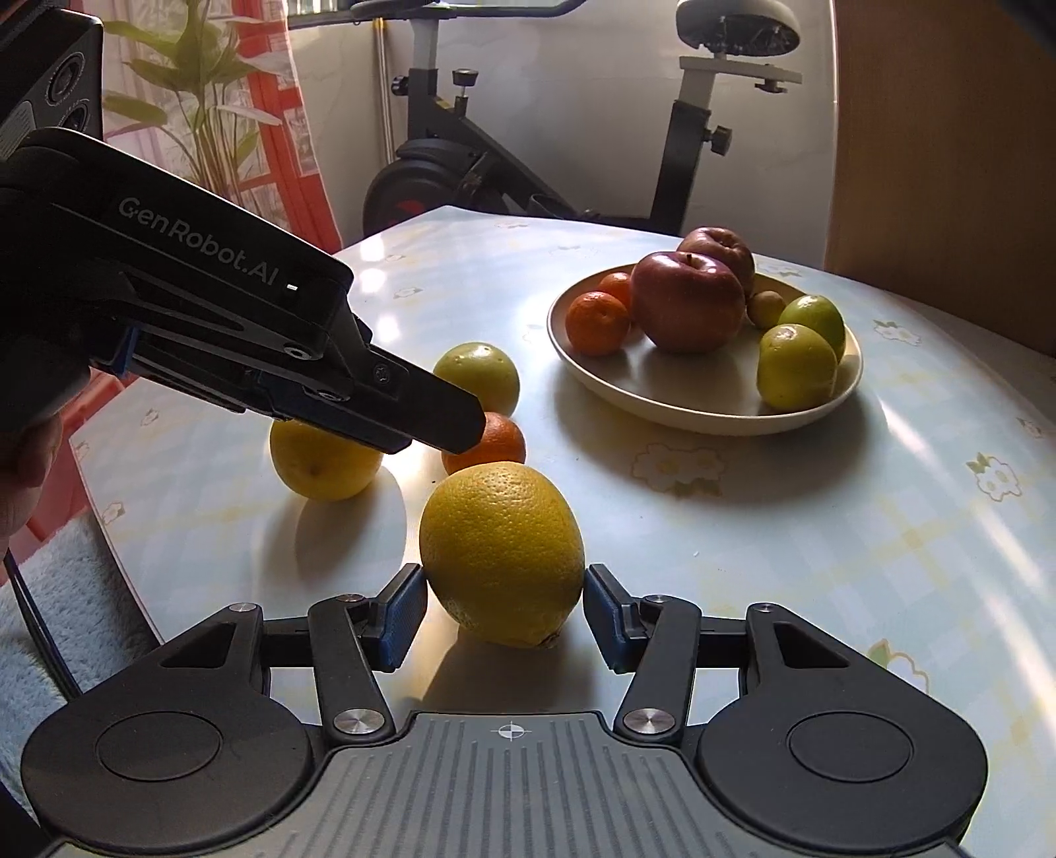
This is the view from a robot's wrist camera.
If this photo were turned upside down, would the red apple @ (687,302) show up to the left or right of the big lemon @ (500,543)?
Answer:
Left.
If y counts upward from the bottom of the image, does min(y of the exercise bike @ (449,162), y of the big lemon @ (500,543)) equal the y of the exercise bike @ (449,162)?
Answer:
No.
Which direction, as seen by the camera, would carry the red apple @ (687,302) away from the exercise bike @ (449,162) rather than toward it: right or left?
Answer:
Right.
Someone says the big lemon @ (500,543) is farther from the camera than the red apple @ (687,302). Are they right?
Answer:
No.
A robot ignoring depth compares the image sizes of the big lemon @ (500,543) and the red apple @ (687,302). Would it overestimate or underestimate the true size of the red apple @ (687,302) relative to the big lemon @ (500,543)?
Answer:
Underestimate.
